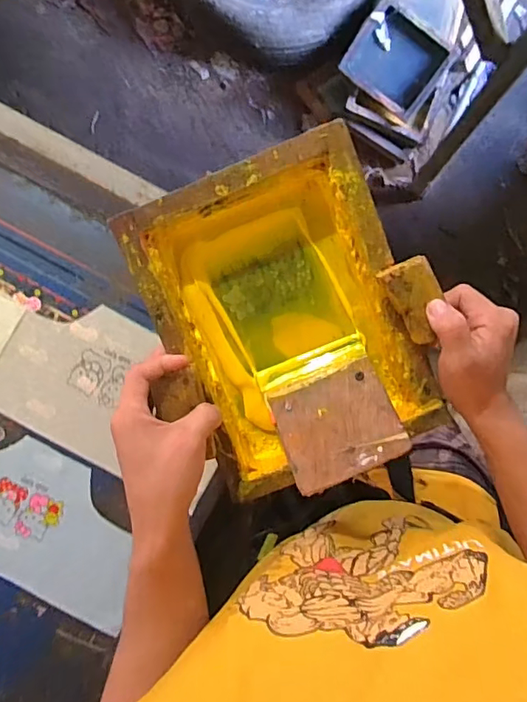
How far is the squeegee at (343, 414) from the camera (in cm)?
44.4
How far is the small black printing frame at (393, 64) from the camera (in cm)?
133.3
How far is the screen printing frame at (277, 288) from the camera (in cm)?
44.0
